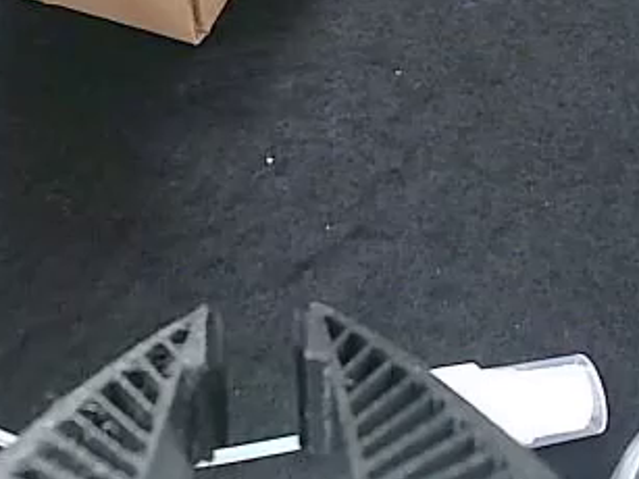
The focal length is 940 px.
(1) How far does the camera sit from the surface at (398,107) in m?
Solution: Approx. 0.261 m
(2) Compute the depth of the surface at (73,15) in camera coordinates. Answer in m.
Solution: Approx. 0.279 m
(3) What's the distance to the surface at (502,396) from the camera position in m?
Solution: Approx. 0.213 m
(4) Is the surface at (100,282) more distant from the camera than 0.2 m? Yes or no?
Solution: Yes
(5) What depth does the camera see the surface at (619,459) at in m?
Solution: Approx. 0.216 m
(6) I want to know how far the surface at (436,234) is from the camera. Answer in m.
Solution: Approx. 0.244 m
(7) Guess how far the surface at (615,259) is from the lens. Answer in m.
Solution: Approx. 0.238 m
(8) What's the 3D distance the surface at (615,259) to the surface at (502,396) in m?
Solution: Approx. 0.051 m
